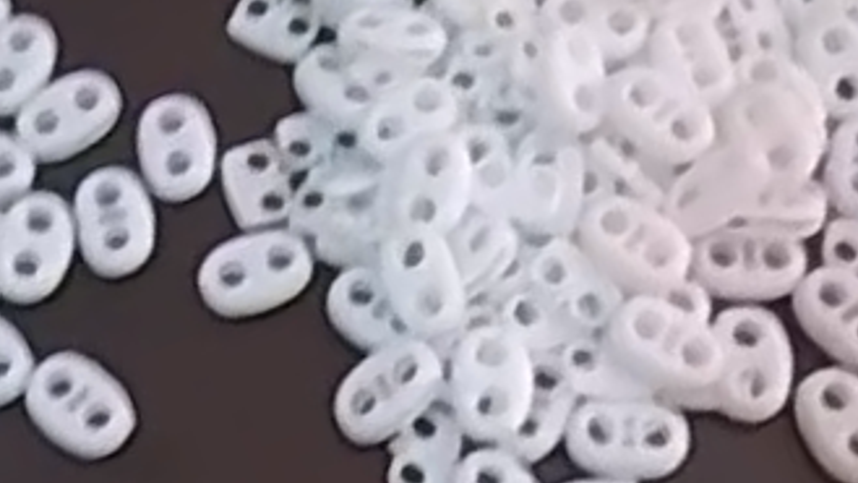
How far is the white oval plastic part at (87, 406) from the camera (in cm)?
32.1
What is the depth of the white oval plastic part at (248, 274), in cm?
33.3
